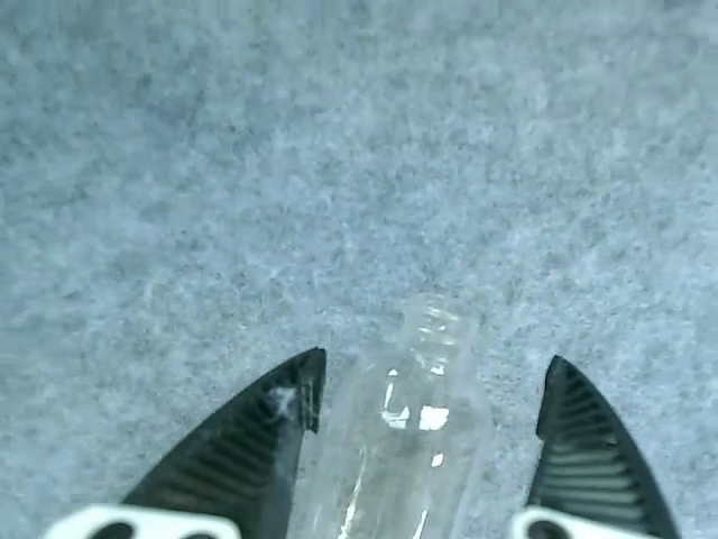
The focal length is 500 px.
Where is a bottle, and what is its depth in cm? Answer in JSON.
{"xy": [405, 435], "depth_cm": 14.9}
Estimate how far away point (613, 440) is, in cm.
9.0
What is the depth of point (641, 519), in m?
0.07
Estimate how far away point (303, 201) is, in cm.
13.6
